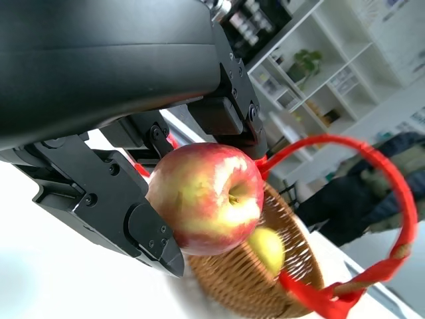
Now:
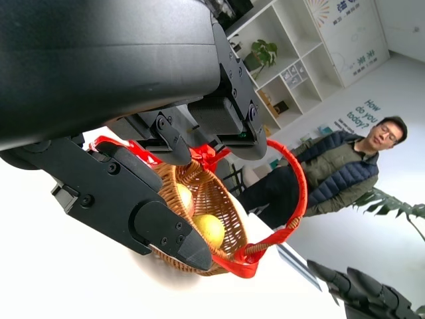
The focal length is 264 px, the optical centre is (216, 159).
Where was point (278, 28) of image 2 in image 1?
[321, 35]
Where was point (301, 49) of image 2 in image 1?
[348, 53]
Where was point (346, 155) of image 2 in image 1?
[419, 158]
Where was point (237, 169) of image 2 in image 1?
[289, 184]
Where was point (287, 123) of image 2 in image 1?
[340, 132]
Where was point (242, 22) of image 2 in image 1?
[281, 34]
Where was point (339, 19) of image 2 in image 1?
[390, 15]
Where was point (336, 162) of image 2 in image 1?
[406, 167]
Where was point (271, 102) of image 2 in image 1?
[321, 111]
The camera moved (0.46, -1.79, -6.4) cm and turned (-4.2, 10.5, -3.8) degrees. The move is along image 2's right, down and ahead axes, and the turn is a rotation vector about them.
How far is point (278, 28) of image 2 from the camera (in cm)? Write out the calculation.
Match in image 1: (321, 35)
Lens distortion: small
With the camera's turn undone = (321, 35) rotated by (4.2, -10.5, 3.8) degrees = (279, 24)
Shift in y = 24 − 28 = -4 px, too small to triangulate
Depth by eye ≈ 363.0 cm
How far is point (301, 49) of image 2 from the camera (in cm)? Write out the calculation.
Match in image 1: (348, 53)
Lens distortion: small
With the camera's turn undone = (348, 53) rotated by (4.2, -10.5, 3.8) degrees = (302, 46)
Shift in y = 46 − 49 = -3 px, too small to triangulate
Depth by eye ≈ 366.3 cm
